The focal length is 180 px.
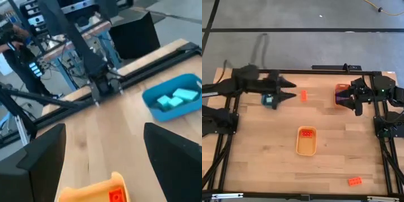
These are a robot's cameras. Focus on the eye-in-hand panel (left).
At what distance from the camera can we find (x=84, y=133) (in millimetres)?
616

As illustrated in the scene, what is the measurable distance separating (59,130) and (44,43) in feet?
7.479

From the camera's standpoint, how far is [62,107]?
778 mm

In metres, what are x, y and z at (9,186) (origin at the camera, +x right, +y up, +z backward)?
(-0.022, -0.021, -0.043)

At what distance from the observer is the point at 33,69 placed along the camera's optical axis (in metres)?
1.949

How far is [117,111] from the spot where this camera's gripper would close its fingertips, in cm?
52.3

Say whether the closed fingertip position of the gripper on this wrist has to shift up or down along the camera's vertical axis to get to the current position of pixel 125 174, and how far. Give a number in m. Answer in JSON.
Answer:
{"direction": "down", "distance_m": 0.157}

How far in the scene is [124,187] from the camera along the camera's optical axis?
39.4 centimetres

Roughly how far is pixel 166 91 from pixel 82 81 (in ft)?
6.259

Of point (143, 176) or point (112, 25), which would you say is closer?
point (143, 176)

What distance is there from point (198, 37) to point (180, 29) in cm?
53.6

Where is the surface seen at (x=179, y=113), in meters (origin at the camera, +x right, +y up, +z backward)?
(0.204, -0.033, -0.484)

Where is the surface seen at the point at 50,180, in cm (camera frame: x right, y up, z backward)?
(-2.1, -3.3, -7.4)

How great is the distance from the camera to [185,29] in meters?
2.733

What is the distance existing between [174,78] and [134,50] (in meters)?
2.138

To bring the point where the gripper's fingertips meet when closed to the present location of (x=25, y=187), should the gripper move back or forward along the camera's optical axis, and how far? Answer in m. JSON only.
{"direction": "back", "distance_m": 0.059}

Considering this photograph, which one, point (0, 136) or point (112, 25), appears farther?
point (112, 25)

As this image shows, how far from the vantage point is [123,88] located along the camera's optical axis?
2.336 ft

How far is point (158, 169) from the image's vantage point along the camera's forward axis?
0.306ft

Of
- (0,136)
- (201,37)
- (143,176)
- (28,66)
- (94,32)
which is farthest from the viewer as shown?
(201,37)

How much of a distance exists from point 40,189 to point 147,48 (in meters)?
2.582

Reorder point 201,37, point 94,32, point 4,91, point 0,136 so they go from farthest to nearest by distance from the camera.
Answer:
point 201,37
point 94,32
point 0,136
point 4,91

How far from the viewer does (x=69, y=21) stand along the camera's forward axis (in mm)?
312

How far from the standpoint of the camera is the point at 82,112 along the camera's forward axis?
0.723 meters

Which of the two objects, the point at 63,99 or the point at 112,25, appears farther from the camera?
the point at 112,25

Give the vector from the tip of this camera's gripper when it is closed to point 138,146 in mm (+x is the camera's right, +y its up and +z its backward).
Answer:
(94, -101, -369)

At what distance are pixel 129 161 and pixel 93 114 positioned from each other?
264 millimetres
